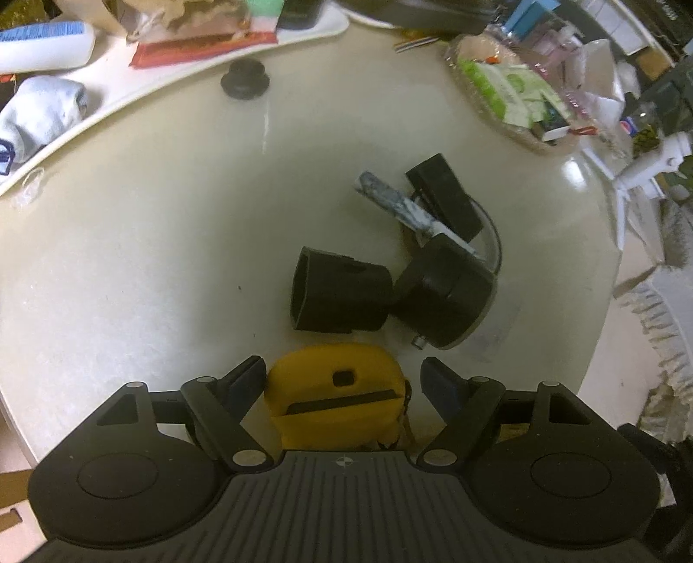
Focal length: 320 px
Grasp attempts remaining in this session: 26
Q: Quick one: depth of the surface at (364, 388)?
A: 14.0 centimetres
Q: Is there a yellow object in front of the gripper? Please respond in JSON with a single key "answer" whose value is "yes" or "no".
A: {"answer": "yes"}
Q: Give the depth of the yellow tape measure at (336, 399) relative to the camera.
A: 13.5 centimetres
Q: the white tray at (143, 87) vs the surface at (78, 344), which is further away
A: The white tray at (143, 87)
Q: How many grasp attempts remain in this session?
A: There are 26 grasp attempts remaining in this session.
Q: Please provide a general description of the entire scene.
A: The photograph looks down on a pale tabletop, with a black two-jawed gripper along the lower edge. A rounded yellow item with a dark stripe lies near the jaws, and several black objects rest beyond it near the middle of the table. Assorted items, including a folded cloth and packaged goods, are gathered around the upper edges of the view.
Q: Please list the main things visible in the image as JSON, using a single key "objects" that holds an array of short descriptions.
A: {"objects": ["black gripper", "pale tabletop", "yellow rounded object with a dark stripe", "black objects near the middle of the table", "small black knob-like object", "light-coloured folded cloth", "clear plastic package with green contents", "white tray"]}
